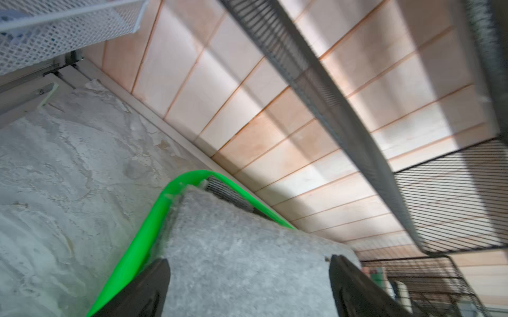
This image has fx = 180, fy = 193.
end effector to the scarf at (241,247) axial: 0.070 m.
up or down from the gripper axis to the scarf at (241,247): Down.
